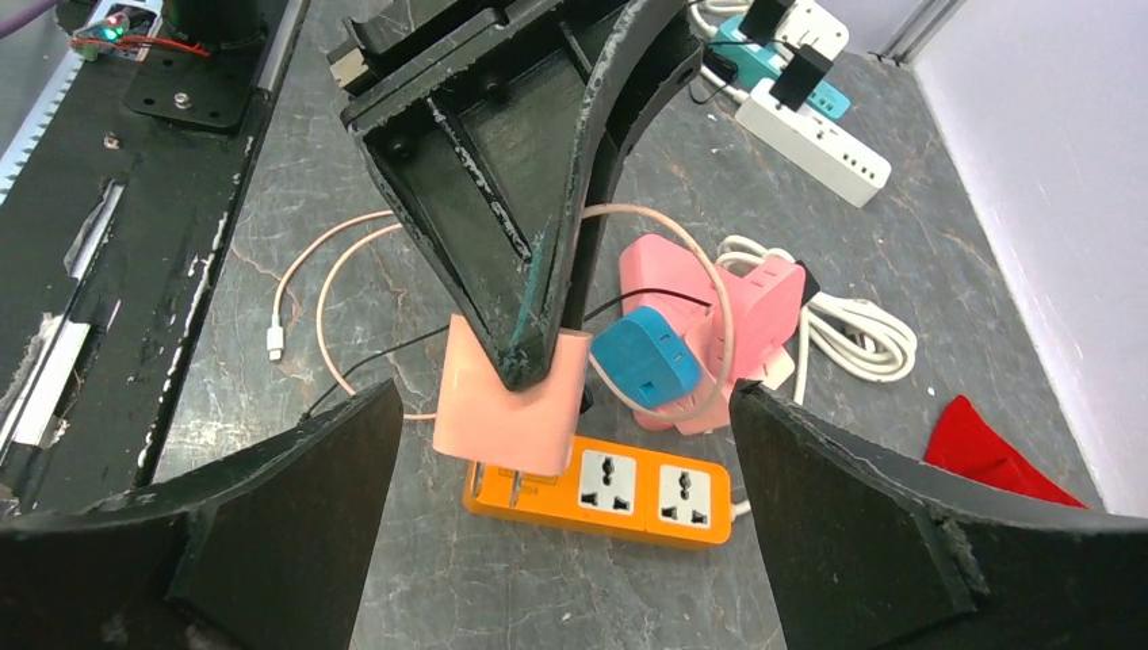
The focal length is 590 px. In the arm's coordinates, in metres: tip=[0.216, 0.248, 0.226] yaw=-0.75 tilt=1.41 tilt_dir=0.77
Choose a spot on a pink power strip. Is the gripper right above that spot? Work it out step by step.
Pink power strip: pixel (659, 264)
Where the gripper would land: (539, 425)
Gap right in the image ≈ 0.120 m
Gap up in the image ≈ 0.180 m
Image right, in the arm's axes = (cos(yaw), sin(yaw)) = (cos(-0.75), sin(-0.75)) = (0.732, -0.682)
Image up, in the arm's axes = (-sin(yaw), cos(yaw)) = (0.682, 0.732)
Move = gap right × image right + gap up × image up = 0.120 × (0.732, -0.682) + 0.180 × (0.682, 0.732) = (0.211, 0.050) m
Goal = tip + move = (0.216, 0.248) + (0.211, 0.050) = (0.427, 0.298) m
Distance to move = √(0.211² + 0.050²) = 0.217 m
Lined up (within 0.02 m)? 0.217 ≥ 0.02, so no
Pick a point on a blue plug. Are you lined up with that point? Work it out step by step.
Blue plug: pixel (643, 355)
Where the gripper would land: (539, 425)
Gap right in the image ≈ 0.089 m
Gap up in the image ≈ 0.090 m
Image right, in the arm's axes = (cos(yaw), sin(yaw)) = (cos(-0.75), sin(-0.75)) = (0.732, -0.682)
Image up, in the arm's axes = (-sin(yaw), cos(yaw)) = (0.682, 0.732)
Move = gap right × image right + gap up × image up = 0.089 × (0.732, -0.682) + 0.090 × (0.682, 0.732) = (0.127, 0.005) m
Goal = tip + move = (0.216, 0.248) + (0.127, 0.005) = (0.343, 0.253) m
Distance to move = √(0.127² + 0.005²) = 0.127 m
Lined up (within 0.02 m)? 0.127 ≥ 0.02, so no
